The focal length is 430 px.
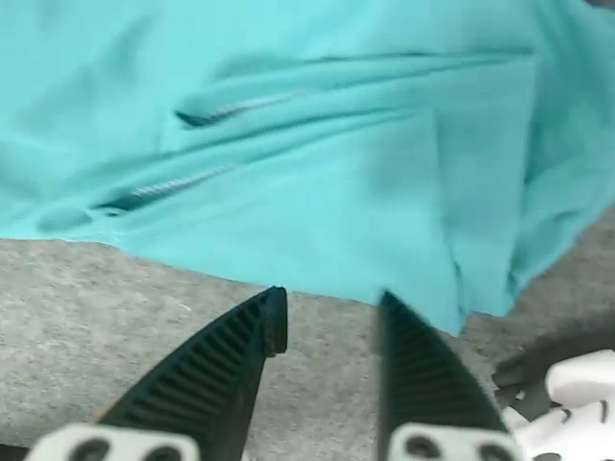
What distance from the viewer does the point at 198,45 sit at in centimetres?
14.2

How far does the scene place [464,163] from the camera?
0.157 metres

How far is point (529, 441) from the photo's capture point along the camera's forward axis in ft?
0.577

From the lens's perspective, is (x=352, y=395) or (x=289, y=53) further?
(x=352, y=395)

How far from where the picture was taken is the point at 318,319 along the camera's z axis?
0.678ft

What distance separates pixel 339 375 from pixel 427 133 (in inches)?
5.34

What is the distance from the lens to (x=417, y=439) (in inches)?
2.98

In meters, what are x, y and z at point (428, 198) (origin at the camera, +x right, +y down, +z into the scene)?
(0.042, -0.012, 0.162)

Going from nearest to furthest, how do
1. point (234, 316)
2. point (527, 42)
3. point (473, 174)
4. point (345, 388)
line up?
point (234, 316), point (527, 42), point (473, 174), point (345, 388)

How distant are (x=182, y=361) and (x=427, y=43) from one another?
11.5cm

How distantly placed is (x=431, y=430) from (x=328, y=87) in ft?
0.363

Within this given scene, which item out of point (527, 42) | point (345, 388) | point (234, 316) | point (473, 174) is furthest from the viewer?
point (345, 388)

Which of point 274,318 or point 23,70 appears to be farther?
point 23,70

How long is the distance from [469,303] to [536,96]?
0.088 meters

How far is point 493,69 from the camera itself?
13.8 centimetres

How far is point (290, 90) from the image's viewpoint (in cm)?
14.8

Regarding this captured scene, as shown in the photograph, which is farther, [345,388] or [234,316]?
[345,388]

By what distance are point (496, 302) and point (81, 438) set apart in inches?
6.34

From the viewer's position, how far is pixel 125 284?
0.205 metres

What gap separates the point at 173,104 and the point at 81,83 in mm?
32

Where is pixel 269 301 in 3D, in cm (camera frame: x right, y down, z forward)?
(-1.3, 2.0, 12.5)

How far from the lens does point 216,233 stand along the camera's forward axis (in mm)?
180

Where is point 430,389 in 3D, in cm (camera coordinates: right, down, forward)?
(2.4, 3.2, 8.9)
